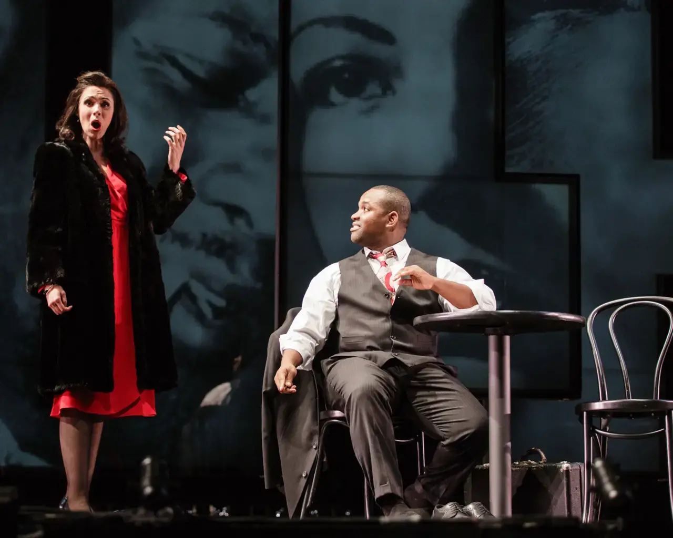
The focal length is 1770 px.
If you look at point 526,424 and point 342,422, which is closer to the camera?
point 342,422

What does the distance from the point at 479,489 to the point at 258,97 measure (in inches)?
111

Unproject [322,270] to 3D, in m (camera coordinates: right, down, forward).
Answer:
(-0.06, 0.01, 7.72)

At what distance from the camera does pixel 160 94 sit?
8609mm

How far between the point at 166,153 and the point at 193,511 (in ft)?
5.92

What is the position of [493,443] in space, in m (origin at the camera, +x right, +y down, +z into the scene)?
(0.49, 0.54, 5.48)

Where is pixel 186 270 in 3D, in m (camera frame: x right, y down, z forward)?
(-0.72, 0.01, 8.46)

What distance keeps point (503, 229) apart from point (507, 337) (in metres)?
3.11

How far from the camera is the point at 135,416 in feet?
27.0

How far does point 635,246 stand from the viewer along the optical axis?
8.75 m

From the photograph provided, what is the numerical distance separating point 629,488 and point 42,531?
3.72 feet

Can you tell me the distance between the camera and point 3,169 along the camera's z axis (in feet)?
27.7

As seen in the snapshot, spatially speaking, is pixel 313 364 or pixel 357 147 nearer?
pixel 313 364

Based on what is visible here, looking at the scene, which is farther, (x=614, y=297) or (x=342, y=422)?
(x=614, y=297)

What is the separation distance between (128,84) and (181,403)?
158 centimetres

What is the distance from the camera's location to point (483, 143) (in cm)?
877

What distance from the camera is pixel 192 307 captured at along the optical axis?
8437 mm

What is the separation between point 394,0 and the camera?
29.3 ft

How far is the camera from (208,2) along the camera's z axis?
877 centimetres

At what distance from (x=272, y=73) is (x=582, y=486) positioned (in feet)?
9.50

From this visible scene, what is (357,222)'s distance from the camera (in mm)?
7223
